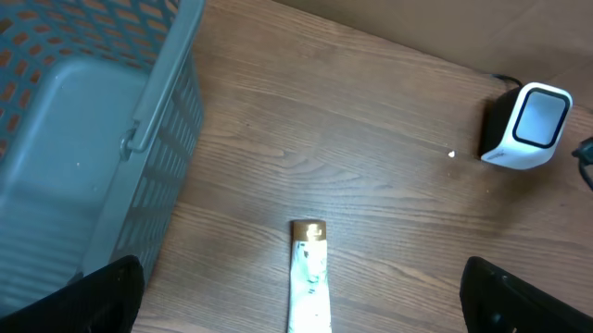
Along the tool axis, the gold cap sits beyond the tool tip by 27.6 centimeters.
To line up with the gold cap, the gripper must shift right.
